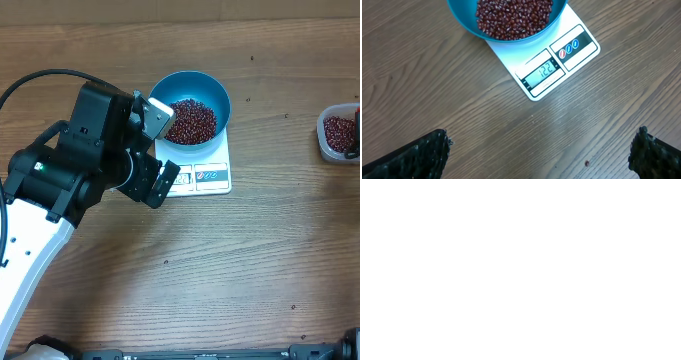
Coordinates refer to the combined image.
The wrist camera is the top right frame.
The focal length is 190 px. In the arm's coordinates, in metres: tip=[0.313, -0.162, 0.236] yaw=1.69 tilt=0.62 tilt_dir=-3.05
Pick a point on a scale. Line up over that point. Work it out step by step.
Scale: at (581, 45)
Spot straight below the gripper: (540, 114)
Error right in the picture ≈ 0.071 m
Error up in the picture ≈ 0.119 m
Picture right, in the arm's axes = (cos(yaw), sin(yaw)) = (cos(1.69), sin(1.69)) = (-0.119, 0.993)
Picture up, in the arm's axes = (-sin(yaw), cos(yaw)) = (-0.993, -0.119)
Move = error right * picture right + error up * picture up = 0.071 * (-0.119, 0.993) + 0.119 * (-0.993, -0.119) = (-0.127, 0.056) m
Goal = tip + move = (0.313, -0.162) + (-0.127, 0.056) = (0.186, -0.106) m
Distance to move = sqrt((-0.127)^2 + 0.056^2) = 0.139 m
Lined up already (within 0.02 m)? 0.139 >= 0.02, so no
